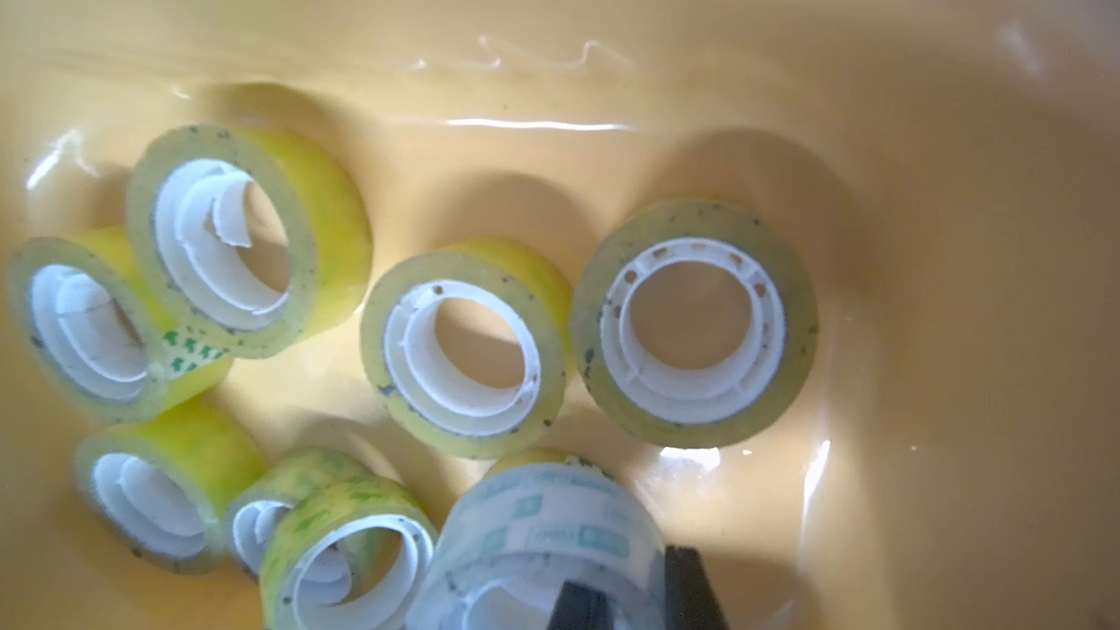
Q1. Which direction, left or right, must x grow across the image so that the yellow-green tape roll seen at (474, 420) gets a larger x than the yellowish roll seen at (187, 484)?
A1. right

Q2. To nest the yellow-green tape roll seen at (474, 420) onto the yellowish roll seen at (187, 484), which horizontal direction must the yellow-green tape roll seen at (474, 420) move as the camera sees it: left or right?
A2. left

